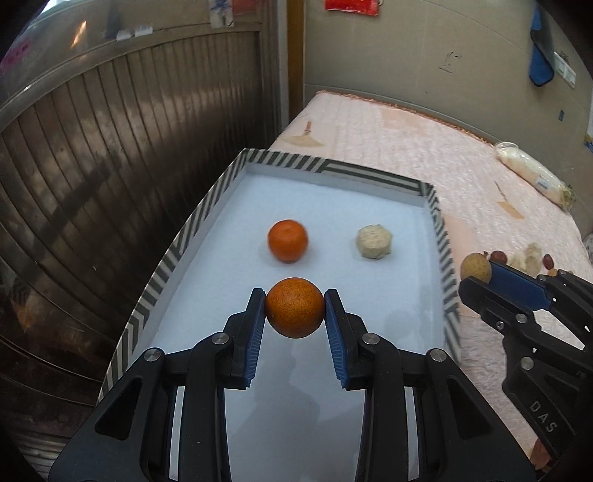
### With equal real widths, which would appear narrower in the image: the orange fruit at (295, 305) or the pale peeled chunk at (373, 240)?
the pale peeled chunk

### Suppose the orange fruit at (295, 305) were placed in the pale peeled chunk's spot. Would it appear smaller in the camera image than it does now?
yes

